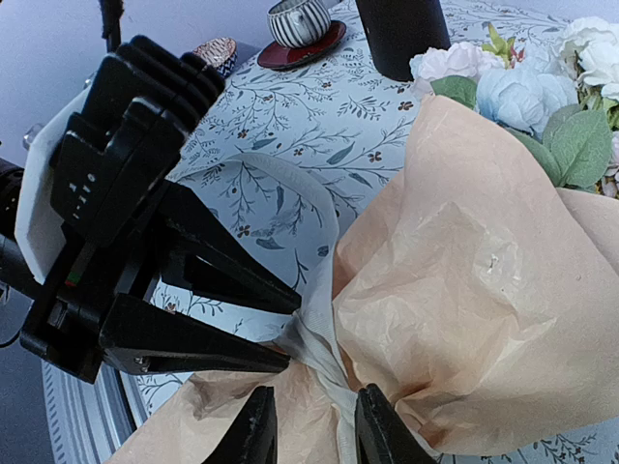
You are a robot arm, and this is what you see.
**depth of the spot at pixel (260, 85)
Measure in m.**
Looks like 0.475 m.

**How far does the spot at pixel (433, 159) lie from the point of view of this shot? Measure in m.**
0.116 m or so.

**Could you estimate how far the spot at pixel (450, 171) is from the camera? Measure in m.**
The spot at pixel (450, 171) sits about 0.109 m away.

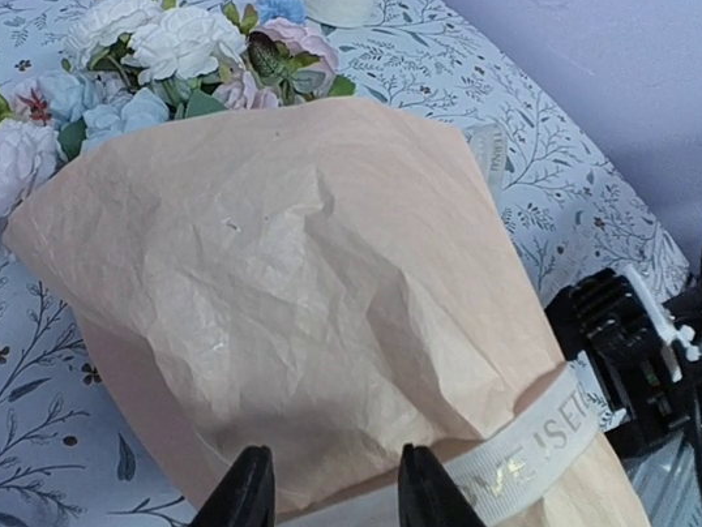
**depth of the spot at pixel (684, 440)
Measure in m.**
Looks like 0.341 m.

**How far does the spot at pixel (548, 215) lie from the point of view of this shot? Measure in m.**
0.423 m or so.

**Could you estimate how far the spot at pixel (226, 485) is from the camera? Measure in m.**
The spot at pixel (226, 485) sits about 0.074 m away.

